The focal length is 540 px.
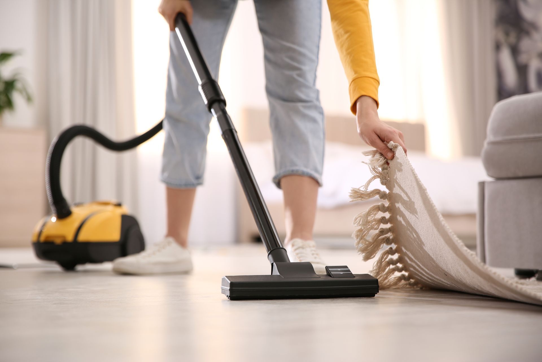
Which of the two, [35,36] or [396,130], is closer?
[396,130]

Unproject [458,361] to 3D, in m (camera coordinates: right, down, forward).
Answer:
(0.13, 0.13, 0.38)

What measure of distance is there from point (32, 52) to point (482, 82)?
4.18m

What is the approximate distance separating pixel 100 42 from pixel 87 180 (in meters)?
0.97

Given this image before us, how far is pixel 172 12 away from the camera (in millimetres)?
1181

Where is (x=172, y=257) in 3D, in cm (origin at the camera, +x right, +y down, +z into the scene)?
(-23, 18, 125)

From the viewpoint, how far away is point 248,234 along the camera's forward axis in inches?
147

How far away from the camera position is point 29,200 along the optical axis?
10.8 ft

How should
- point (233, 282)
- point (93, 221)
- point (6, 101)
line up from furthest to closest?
point (6, 101)
point (93, 221)
point (233, 282)

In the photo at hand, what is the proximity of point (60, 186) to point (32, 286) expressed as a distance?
53 cm

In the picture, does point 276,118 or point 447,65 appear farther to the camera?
point 447,65

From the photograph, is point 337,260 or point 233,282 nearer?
point 233,282

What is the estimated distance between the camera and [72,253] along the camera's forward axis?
1.41 m

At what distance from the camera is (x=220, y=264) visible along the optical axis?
161 cm

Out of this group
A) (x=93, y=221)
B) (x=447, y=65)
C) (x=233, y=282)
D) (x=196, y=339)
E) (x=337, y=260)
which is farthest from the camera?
(x=447, y=65)

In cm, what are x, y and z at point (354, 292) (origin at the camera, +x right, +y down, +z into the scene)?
(11, 15, 74)

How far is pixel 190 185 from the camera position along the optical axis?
1283 mm

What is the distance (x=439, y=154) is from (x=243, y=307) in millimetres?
4932

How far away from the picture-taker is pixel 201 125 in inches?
51.4

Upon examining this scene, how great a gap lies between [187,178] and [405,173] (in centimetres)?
66

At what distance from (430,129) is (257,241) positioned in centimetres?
240

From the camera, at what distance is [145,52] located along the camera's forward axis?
4004 mm

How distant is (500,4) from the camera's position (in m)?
5.58
